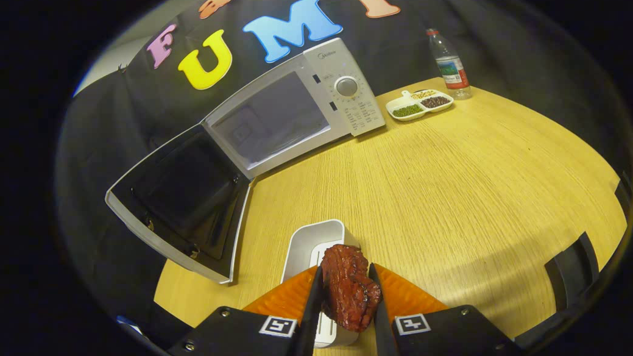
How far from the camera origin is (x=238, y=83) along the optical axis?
731 millimetres

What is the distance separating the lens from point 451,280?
124mm

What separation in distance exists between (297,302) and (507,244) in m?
0.187

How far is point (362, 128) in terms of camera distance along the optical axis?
39.6 cm

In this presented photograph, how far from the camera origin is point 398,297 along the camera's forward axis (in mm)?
82

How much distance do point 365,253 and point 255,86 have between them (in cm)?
40.1

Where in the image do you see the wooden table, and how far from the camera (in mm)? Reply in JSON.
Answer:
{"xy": [468, 194], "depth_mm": 178}

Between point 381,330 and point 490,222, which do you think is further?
point 490,222

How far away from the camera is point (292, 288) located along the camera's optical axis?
0.340 feet

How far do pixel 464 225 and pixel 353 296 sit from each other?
147mm

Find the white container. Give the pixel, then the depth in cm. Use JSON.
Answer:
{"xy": [310, 249], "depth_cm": 23.3}

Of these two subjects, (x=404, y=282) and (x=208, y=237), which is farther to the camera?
(x=208, y=237)

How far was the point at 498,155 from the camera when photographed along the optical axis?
0.598ft

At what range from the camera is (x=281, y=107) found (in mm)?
421

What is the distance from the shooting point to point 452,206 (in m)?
0.181

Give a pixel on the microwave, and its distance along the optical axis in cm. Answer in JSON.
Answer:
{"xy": [292, 111], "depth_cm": 43.1}

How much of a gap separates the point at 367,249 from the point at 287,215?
7.02 inches

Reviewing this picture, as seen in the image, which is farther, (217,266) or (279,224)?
(279,224)

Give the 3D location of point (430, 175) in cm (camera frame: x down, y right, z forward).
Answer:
(-0.6, 15.0, 23.4)

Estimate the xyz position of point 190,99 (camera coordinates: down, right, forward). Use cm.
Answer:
(-44.8, -64.3, 77.1)
